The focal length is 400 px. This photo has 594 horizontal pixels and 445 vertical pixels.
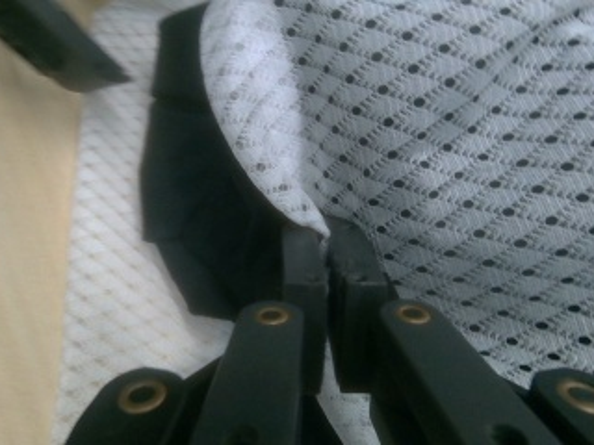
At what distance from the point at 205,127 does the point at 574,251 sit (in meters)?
0.12

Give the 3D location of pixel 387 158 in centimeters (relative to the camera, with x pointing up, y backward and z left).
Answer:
(1.5, -9.6, -2.1)

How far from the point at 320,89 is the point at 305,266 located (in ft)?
0.15

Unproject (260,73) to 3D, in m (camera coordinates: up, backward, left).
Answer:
(0.038, -0.103, 0.009)

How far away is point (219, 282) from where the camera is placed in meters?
0.13

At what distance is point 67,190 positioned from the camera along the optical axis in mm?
140

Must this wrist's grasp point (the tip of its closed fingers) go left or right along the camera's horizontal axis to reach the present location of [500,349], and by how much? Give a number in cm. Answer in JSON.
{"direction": "right", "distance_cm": 4.5}

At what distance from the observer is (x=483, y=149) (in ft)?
0.30

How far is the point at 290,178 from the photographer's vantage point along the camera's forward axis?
0.349 feet

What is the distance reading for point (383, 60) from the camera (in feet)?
0.30

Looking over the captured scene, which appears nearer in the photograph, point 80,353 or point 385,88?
point 385,88

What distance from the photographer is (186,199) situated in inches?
5.49

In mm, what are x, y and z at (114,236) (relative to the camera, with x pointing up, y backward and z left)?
(-5, -139, 64)

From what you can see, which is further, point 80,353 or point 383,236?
point 80,353

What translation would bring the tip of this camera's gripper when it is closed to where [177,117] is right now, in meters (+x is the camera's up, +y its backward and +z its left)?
(0.046, -0.036, 0.049)

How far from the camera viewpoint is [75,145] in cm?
14.5

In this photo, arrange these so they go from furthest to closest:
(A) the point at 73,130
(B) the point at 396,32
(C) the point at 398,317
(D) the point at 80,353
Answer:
(A) the point at 73,130 > (D) the point at 80,353 > (B) the point at 396,32 > (C) the point at 398,317

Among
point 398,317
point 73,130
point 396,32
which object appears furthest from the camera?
point 73,130

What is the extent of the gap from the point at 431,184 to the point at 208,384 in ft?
0.21

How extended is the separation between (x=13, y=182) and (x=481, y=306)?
0.495ft

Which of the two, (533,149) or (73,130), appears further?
(73,130)

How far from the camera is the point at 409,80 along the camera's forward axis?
0.09m

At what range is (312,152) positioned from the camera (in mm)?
111

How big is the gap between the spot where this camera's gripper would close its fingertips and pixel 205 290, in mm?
41

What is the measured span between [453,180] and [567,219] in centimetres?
2.4

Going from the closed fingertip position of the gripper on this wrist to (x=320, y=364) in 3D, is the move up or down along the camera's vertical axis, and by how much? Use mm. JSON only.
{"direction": "down", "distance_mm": 21}

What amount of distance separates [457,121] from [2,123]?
151 mm
